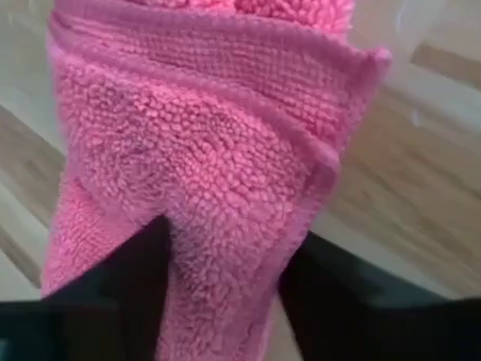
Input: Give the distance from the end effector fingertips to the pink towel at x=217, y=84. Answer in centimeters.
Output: 4.7 centimetres
